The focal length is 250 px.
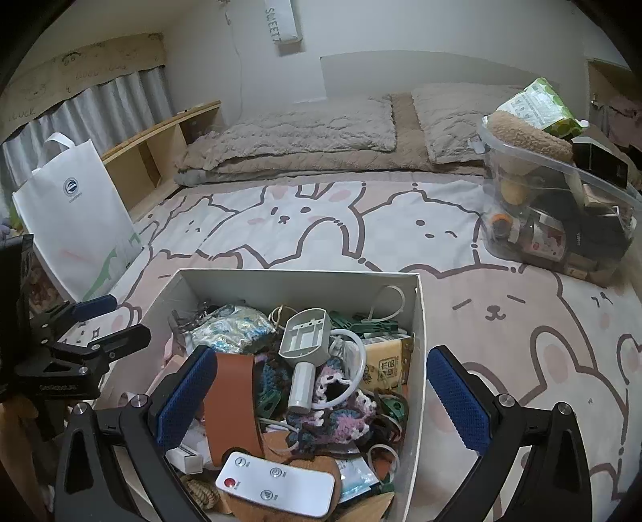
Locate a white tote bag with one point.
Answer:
[76, 225]

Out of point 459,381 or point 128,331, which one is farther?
point 128,331

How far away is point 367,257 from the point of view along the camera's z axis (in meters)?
0.415

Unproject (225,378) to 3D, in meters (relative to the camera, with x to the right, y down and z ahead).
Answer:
(-0.087, 0.091, 0.194)

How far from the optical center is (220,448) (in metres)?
0.153

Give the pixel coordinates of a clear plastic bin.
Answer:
(562,209)

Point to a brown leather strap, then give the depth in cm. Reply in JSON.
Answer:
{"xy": [235, 402], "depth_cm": 18.2}

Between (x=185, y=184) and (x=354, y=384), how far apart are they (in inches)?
38.72

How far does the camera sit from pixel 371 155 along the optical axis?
25.88 inches

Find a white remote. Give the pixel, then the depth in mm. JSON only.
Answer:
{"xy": [275, 484], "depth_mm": 128}

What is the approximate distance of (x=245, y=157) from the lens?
73.9 centimetres

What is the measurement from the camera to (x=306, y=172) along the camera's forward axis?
726mm

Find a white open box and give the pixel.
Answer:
(417,345)

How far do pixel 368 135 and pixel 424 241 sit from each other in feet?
1.417

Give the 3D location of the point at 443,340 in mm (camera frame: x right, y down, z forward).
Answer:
(153, 82, 282)

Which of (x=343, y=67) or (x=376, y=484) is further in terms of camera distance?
(x=343, y=67)

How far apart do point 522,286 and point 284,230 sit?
474 millimetres

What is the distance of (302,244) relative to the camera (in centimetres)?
47.4

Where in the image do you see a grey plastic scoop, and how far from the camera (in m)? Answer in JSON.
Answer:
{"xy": [307, 333], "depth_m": 0.243}

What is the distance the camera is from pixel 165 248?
21.89 inches

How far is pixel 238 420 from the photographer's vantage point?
0.562ft

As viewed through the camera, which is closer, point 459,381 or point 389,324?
point 459,381

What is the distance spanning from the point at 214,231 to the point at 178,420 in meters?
0.575
